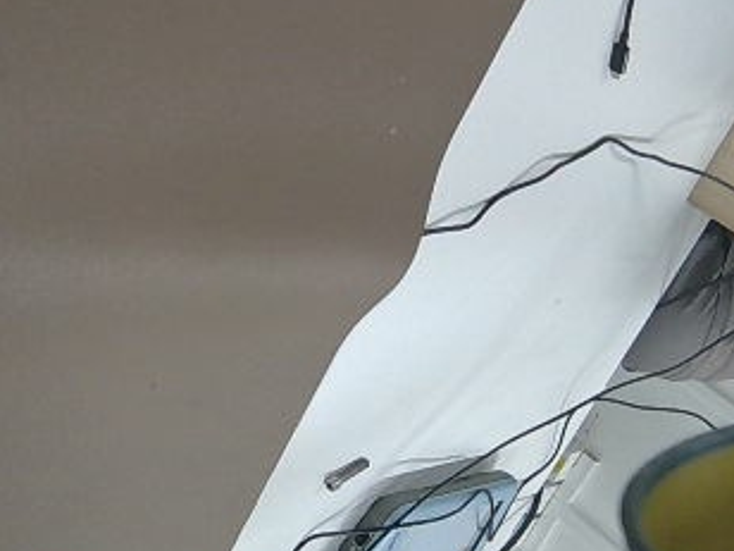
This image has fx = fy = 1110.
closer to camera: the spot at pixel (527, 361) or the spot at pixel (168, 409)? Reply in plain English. It looks like the spot at pixel (168, 409) is nearer.
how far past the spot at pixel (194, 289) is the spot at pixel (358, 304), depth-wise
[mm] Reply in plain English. 89 mm farther.
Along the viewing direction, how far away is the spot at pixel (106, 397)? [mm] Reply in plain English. About 419 mm from the camera.
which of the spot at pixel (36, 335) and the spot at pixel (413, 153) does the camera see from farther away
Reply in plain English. The spot at pixel (413, 153), I'd say.
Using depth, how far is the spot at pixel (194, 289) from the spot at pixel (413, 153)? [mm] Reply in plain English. 114 mm or so.
